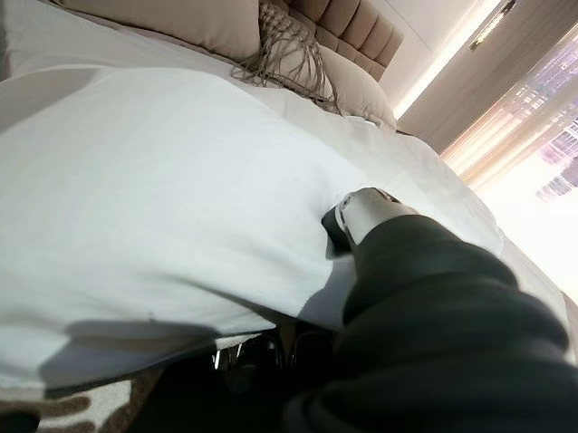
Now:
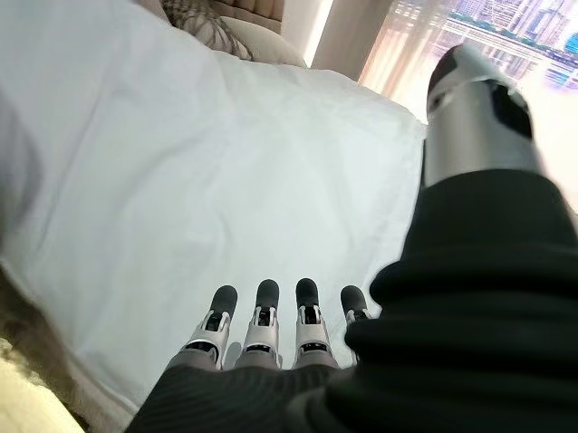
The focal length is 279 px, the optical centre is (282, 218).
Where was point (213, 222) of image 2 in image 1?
out of view
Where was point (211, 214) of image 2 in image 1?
out of view
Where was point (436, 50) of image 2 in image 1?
[547, 148]
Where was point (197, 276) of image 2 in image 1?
out of view
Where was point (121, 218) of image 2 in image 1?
out of view
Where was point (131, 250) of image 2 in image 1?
out of view
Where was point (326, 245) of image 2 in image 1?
out of view
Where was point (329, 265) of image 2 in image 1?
out of view
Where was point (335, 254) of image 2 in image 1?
out of view
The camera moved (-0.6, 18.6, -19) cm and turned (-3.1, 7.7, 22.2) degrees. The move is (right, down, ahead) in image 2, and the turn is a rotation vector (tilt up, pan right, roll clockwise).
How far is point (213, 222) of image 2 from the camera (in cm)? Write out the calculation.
Same point in image 1: out of view, so can't triangulate
Depth ≈ 31.9 cm
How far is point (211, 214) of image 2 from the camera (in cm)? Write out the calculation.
Same point in image 1: out of view, so can't triangulate
Depth ≈ 32.4 cm
